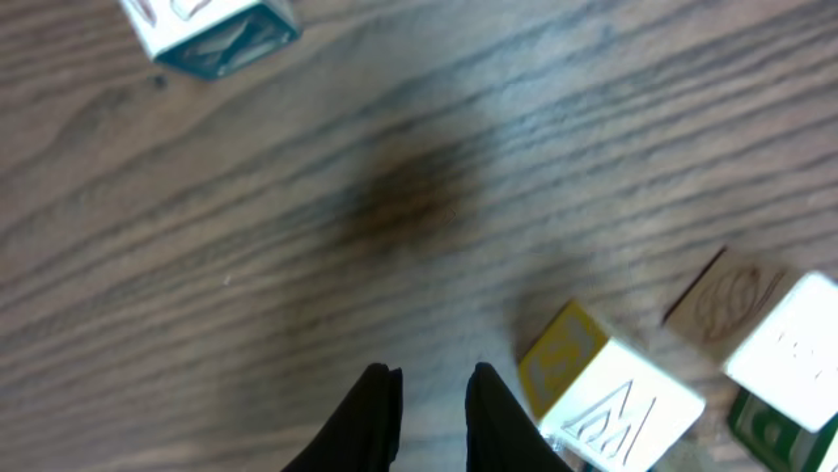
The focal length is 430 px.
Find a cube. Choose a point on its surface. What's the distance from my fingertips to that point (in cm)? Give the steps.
Where the fingertips would meet: at (416, 388), depth ~ 9.5 cm
Cube: at (618, 411), depth ~ 10.6 cm
Ahead = object depth - fingertip depth = 10.6 - 9.5 = 1.1 cm
Right of the fingertips ~ 5.1 cm
Down from the fingertips ~ 1.0 cm
Straight-line distance = sqrt(ahead**2 + right**2 + down**2) = sqrt(1.1**2 + 5.1**2 + 1.0**2) = 5.3 cm
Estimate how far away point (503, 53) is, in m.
0.119
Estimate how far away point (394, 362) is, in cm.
13.8
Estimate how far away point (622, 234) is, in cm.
12.6
